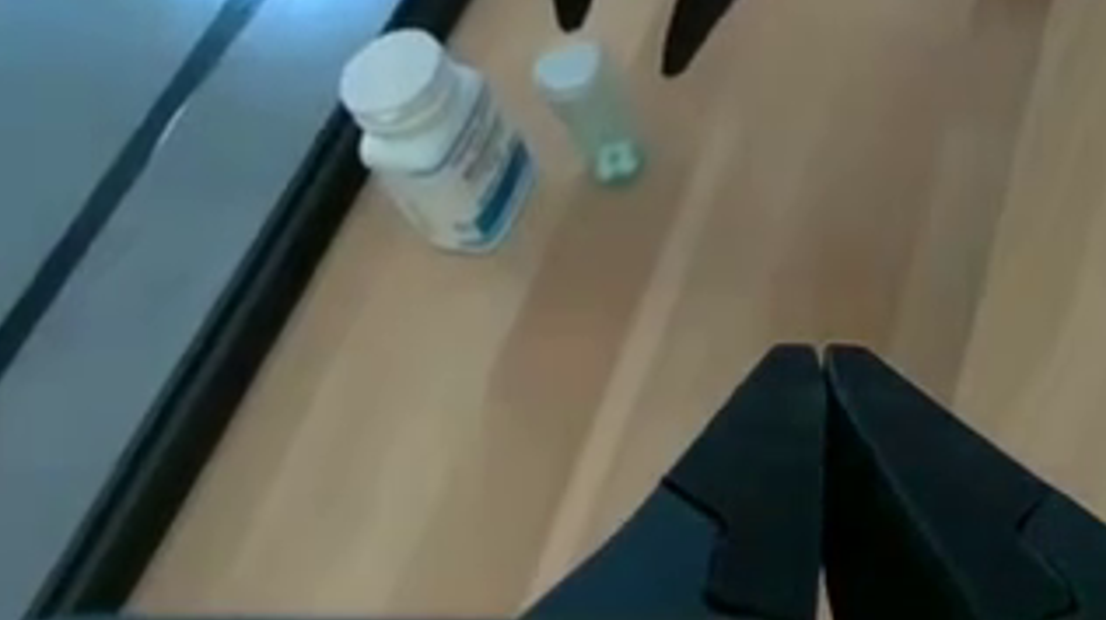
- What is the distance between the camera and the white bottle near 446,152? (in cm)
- roughly 41.1 cm
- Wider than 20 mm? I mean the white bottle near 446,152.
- yes
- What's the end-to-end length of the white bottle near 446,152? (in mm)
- roughly 88 mm
